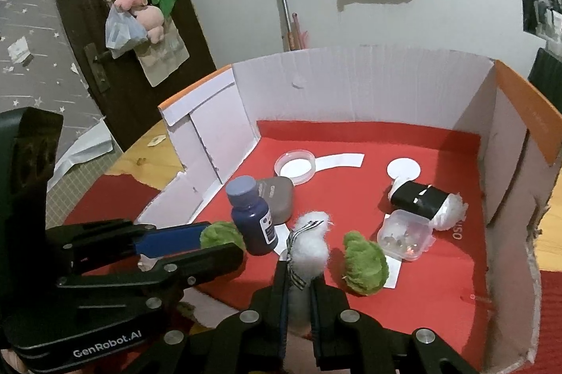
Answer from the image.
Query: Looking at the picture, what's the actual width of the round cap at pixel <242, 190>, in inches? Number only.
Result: 0.8
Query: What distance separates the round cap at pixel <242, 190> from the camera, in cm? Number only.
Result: 15.3
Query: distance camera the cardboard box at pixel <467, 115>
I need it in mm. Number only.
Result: 173
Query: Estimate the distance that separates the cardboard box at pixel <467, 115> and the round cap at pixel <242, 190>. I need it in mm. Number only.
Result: 205
